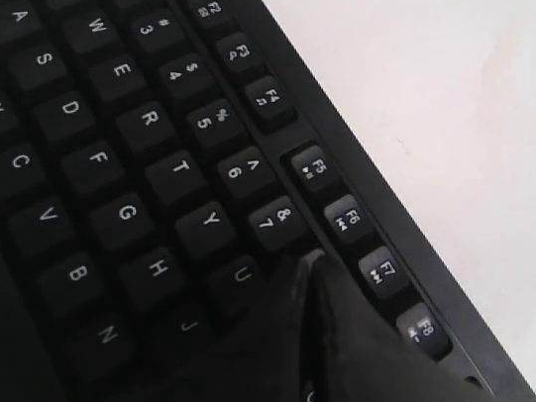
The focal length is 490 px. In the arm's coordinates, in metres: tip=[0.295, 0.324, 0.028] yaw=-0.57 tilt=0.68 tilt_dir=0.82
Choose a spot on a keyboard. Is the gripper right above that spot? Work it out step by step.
Keyboard: at (161, 161)
Where the gripper would land: (295, 319)
Error right in the picture ~ -0.042 m
Error up in the picture ~ 0.045 m
Picture right, in the arm's axes = (cos(yaw), sin(yaw)) = (cos(-0.57), sin(-0.57)) = (0.842, -0.540)
Picture up, in the arm's axes = (-sin(yaw), cos(yaw)) = (0.540, 0.842)
Move = error right * picture right + error up * picture up = -0.042 * (0.842, -0.540) + 0.045 * (0.540, 0.842) = (-0.011, 0.061) m
Goal = tip + move = (0.295, 0.324) + (-0.011, 0.061) = (0.284, 0.385) m
Distance to move = sqrt((-0.011)**2 + 0.061**2) = 0.062 m
Lined up (within 0.02 m)? 0.062 >= 0.02, so no
